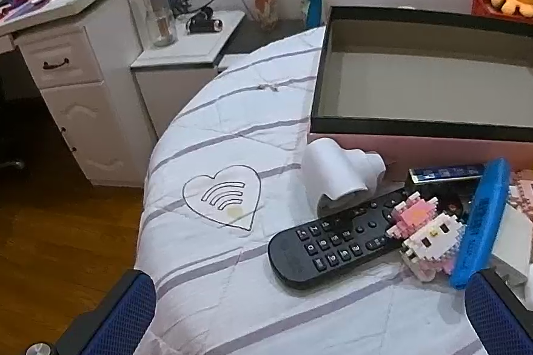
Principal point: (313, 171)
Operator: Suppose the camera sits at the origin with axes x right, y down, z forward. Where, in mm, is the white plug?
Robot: 23, 5, 242
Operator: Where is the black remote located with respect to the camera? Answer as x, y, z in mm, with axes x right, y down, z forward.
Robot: 18, 52, 241
